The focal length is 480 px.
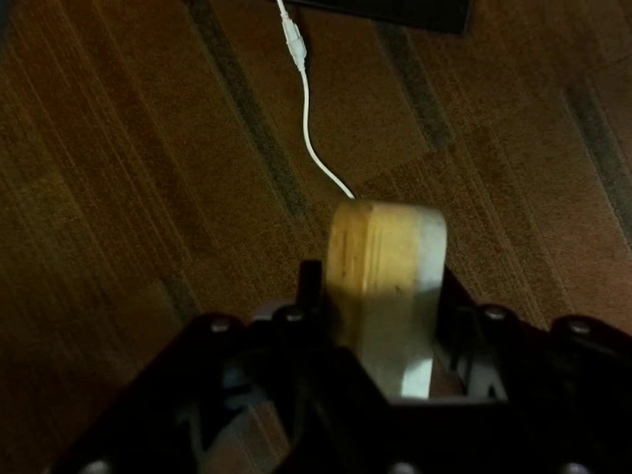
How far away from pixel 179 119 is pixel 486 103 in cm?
62.8

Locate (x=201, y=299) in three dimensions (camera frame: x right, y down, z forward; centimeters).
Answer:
(-24.3, 13.4, 101.0)

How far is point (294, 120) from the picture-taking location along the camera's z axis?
0.99 m

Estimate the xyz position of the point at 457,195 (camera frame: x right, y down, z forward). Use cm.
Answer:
(29.4, -8.6, 103.3)

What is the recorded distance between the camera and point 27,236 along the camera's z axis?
96.6 cm

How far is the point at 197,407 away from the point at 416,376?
0.249 ft

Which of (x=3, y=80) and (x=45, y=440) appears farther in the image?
(x=45, y=440)

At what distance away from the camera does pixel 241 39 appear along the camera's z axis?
0.96 metres

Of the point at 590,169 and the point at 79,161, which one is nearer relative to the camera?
the point at 79,161

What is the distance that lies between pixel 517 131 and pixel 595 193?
21.1cm

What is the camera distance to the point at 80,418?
101.2 centimetres

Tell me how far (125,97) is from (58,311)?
47.0 centimetres

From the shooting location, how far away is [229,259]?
100.6cm

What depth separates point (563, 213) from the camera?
105.2 centimetres

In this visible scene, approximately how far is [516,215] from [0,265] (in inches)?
42.77

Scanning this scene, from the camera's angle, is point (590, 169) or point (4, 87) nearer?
point (4, 87)

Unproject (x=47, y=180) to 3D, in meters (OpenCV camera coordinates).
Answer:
(-0.555, -0.118, 0.959)

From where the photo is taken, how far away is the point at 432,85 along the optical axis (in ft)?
3.29

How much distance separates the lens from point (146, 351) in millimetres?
1010

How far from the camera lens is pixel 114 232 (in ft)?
3.22

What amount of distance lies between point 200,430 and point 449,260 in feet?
3.24
